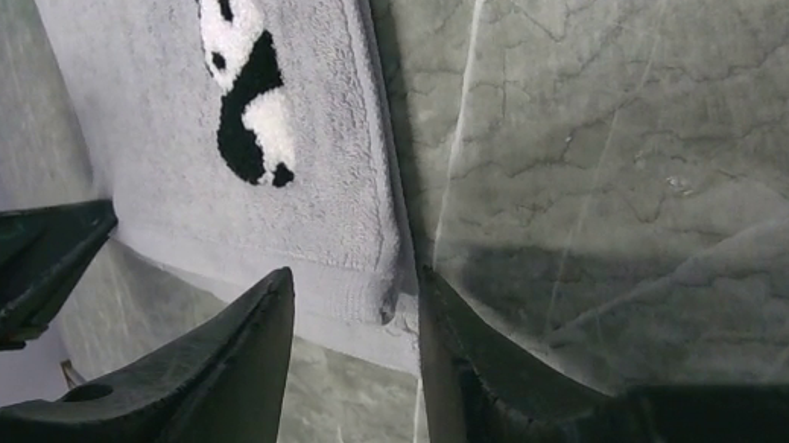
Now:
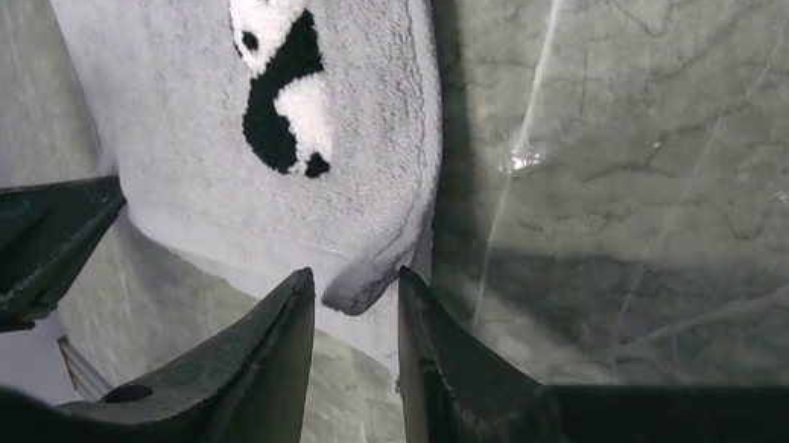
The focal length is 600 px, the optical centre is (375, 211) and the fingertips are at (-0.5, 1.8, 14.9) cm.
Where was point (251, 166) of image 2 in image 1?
[226, 180]
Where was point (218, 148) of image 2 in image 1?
[197, 164]
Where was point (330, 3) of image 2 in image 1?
[285, 23]
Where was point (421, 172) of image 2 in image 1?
[374, 177]
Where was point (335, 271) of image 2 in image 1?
[304, 276]
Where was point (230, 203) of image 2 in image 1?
[208, 216]
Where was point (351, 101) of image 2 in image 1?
[308, 112]
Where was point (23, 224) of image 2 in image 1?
[16, 246]
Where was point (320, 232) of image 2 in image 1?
[287, 239]
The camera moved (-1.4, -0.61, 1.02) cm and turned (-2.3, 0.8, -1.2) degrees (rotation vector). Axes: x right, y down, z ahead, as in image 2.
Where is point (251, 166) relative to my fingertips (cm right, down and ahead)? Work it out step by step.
In image 1: (226, 180)
Lens distortion: small
Without the rotation = (226, 180) rotated by (2.3, -0.8, 1.2) degrees = (218, 152)
Parallax in x = 218 − 251 = -33 px
Pixels from centre = 218 − 375 = -157 px
Depth = (focal length × move right − pixels from centre × move ahead) ÷ parallax = (600 × (-1.4) − (-157) × 1.02) ÷ (-33) = (-840 − (-160.14)) ÷ (-33) = -679.86 ÷ (-33) = 20.6 cm
Right of the camera = (x − centre x) × depth ÷ focal length = (251 − 375) × 20.6 ÷ 600 = -4.3 cm
Down from the camera = (y − centre y) × depth ÷ focal length = (166 − 211) × 20.6 ÷ 600 = -1.5 cm
From the fingertips = (right, down, depth) − fingertips = (-4.3, -1.5, 20.6) − (-0.5, 1.8, 14.9) = (-3.8, -3.3, 5.7) cm
Between the fingers? no
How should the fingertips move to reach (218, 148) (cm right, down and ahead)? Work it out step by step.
In image 1: (197, 164)
Lens distortion: small
Without the rotation = (197, 164) rotated by (2.3, -0.8, 1.2) degrees = (188, 136)
Parallax in x = 188 − 218 = -30 px
Pixels from centre = 188 − 375 = -187 px
Depth = (focal length × move right − pixels from centre × move ahead) ÷ parallax = (600 × (-1.4) − (-187) × 1.02) ÷ (-30) = (-840 − (-190.74)) ÷ (-30) = -649.26 ÷ (-30) = 21.6 cm
Right of the camera = (x − centre x) × depth ÷ focal length = (218 − 375) × 21.6 ÷ 600 = -5.7 cm
Down from the camera = (y − centre y) × depth ÷ focal length = (148 − 211) × 21.6 ÷ 600 = -2.3 cm
From the fingertips = (right, down, depth) − fingertips = (-5.7, -2.3, 21.6) − (-0.5, 1.8, 14.9) = (-5.2, -4.1, 6.7) cm
Between the fingers? no
